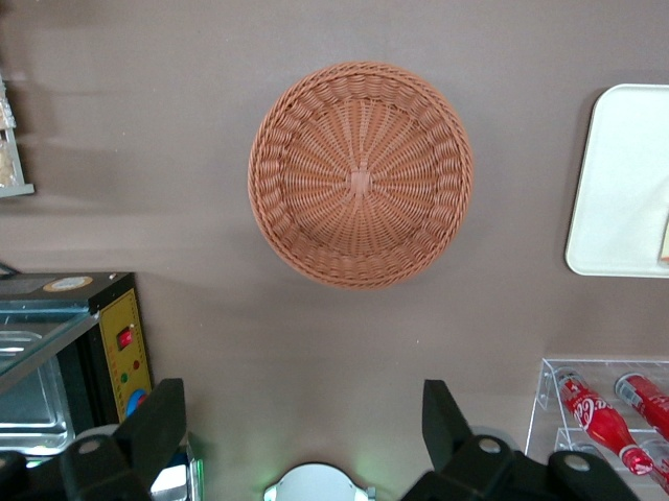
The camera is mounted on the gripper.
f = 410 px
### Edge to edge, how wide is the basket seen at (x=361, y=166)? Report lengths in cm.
Approx. 28.8 cm.

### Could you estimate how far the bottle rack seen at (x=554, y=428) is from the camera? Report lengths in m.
Approx. 0.685 m.

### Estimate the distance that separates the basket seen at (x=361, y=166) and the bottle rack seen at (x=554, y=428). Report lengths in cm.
Approx. 55.0 cm.

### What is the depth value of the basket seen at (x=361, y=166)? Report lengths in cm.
Approx. 56.8 cm.

